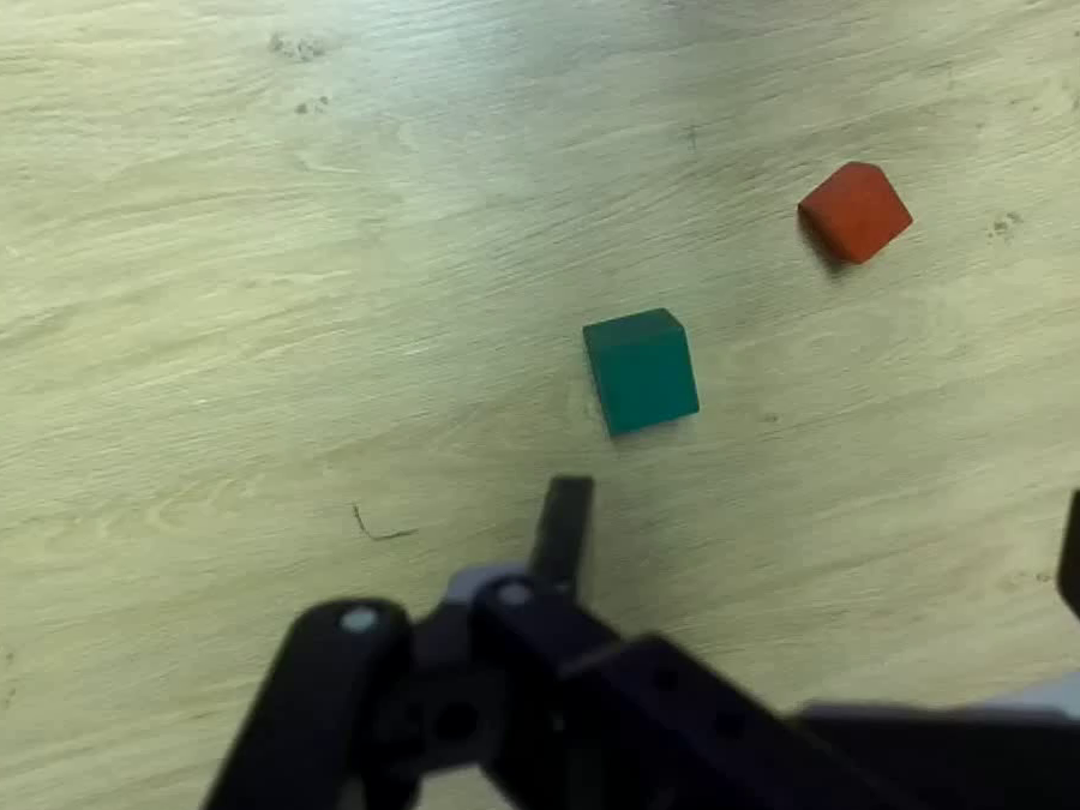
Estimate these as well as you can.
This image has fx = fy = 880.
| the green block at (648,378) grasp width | 0.055 metres. |
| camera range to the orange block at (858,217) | 0.484 metres. |
